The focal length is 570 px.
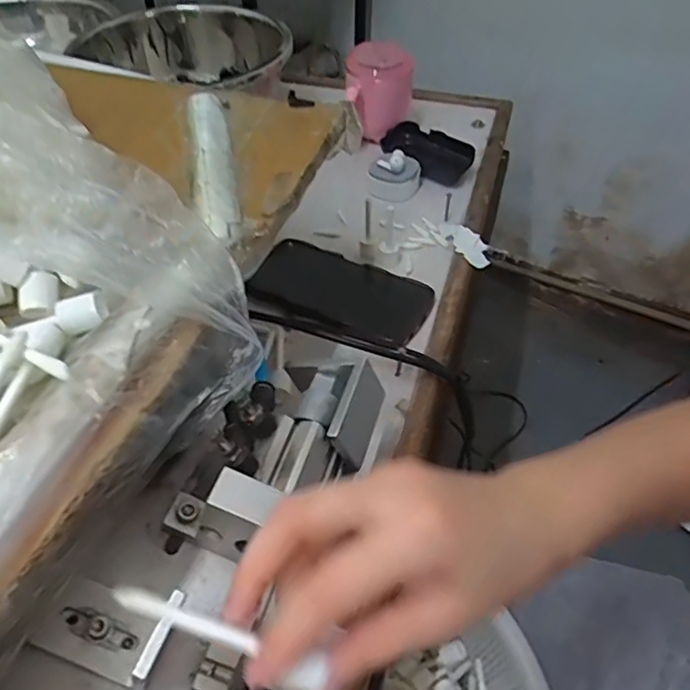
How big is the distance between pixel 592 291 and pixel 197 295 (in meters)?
1.411

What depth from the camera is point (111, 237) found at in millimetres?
277

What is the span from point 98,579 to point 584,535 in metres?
0.239

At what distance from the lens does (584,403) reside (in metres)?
1.470

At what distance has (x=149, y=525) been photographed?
322mm

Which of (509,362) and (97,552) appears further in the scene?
(509,362)

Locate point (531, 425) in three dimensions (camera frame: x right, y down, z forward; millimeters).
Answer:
(441, 190, 1348)

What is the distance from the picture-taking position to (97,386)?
250 millimetres

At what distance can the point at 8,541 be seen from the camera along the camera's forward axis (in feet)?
0.681

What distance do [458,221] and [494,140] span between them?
188mm

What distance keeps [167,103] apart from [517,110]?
104.7 cm

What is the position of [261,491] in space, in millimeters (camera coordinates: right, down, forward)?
(-41, 72, 281)

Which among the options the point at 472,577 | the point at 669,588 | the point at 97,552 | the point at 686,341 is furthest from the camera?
the point at 686,341

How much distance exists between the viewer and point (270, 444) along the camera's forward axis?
0.311 meters

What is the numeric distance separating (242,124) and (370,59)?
0.312m

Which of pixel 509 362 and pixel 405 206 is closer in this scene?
pixel 405 206

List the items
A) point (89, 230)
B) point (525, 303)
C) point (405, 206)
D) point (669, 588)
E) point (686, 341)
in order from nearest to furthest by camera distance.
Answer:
point (89, 230)
point (669, 588)
point (405, 206)
point (686, 341)
point (525, 303)

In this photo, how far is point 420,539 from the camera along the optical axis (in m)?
0.196

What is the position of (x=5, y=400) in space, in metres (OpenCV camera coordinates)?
(-0.155, 0.025, 0.260)

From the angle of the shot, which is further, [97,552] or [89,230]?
[97,552]

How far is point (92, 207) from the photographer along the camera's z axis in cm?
27.4

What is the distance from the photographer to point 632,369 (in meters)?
1.456

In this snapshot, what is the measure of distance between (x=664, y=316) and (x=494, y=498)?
138.2 centimetres
